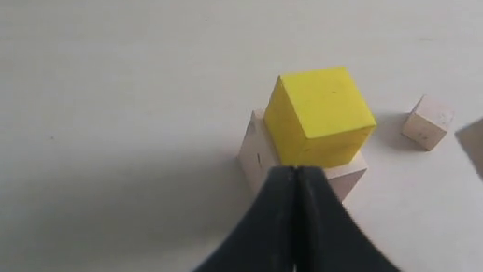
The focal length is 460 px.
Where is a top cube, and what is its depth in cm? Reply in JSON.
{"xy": [319, 118], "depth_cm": 33.8}
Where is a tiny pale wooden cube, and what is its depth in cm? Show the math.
Pixel: (426, 126)
Edges: (416, 141), (441, 104)
Span in pixels = √((441 - 416)² + (141 - 104)²) = 45 px
True span ≈ 5.1 cm
Depth = focal length × true span / span in pixels = 460 × 5.1 / 45 = 52.1 cm
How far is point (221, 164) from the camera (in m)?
0.448
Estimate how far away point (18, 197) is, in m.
0.381
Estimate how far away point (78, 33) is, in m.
0.509
